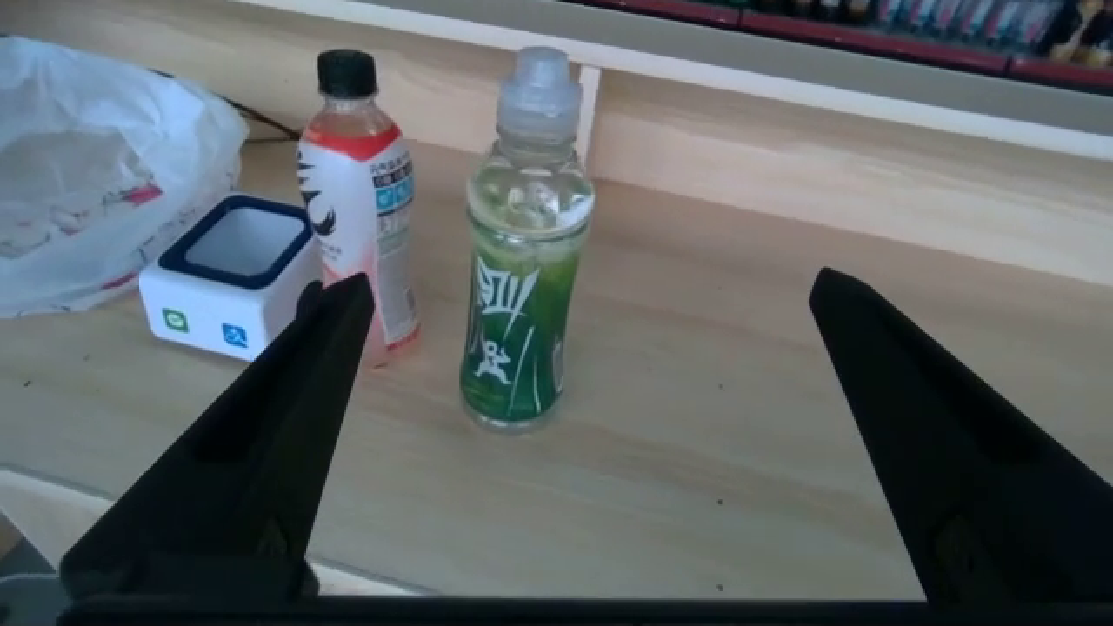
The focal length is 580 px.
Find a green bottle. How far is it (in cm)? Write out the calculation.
Pixel: (520, 261)
Edge pixels: (473, 235), (585, 239)
Size in pixels = √((585 - 473)² + (239 - 235)²) = 112 px
Physical size ≈ 5.7 cm
Distance = focal length · physical size / size in pixels = 580 · 5.7 / 112 = 29.5 cm
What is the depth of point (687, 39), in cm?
51.9
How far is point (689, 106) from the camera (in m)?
0.586
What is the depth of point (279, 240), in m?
0.418
